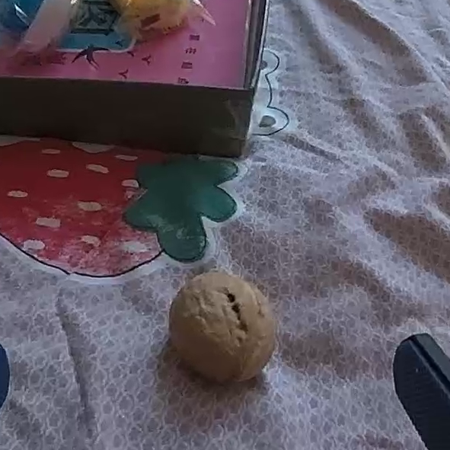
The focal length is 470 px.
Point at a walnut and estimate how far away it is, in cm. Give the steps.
Pixel: (222, 337)
Endpoints: (172, 301), (273, 354)
Apparent span = √((273 − 172)² + (354 − 301)²) = 114 px
True span ≈ 3.3 cm
Depth = focal length × true span ÷ apparent span = 470 × 3.3 ÷ 114 = 13.6 cm
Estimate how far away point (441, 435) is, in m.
0.080
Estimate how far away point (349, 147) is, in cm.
19.7
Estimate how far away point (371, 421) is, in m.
0.124
